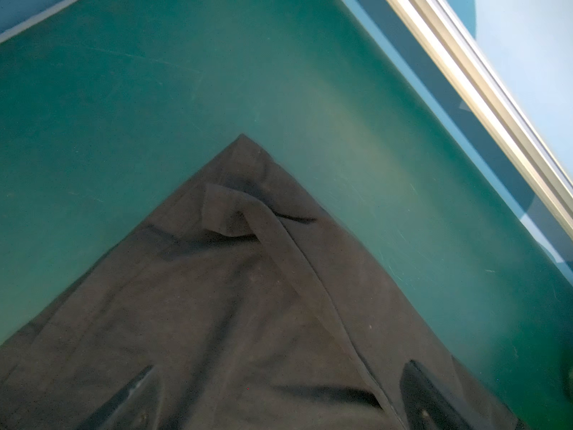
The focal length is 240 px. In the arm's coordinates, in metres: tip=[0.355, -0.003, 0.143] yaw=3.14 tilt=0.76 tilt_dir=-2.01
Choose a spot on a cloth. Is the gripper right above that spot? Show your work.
Cloth: pixel (239, 294)
Where the gripper would land: (221, 316)
Offset right in the image ≈ 0.015 m
Offset up in the image ≈ 0.016 m
Image right, in the arm's axes = (cos(yaw), sin(yaw)) = (cos(3.14), sin(3.14)) = (-1.000, 0.002)
Image up, in the arm's axes = (-sin(yaw), cos(yaw)) = (-0.002, -1.000)
Move = offset right × image right + offset up × image up = 0.015 × (-1.000, 0.002) + 0.016 × (-0.002, -1.000) = (-0.015, -0.016) m
Target = tip + move = (0.355, -0.003) + (-0.015, -0.016) = (0.340, -0.019) m
Distance to move = √((-0.015)² + (-0.016)²) = 0.022 m
Lined up (within 0.02 m)? 0.022 ≥ 0.02, so no
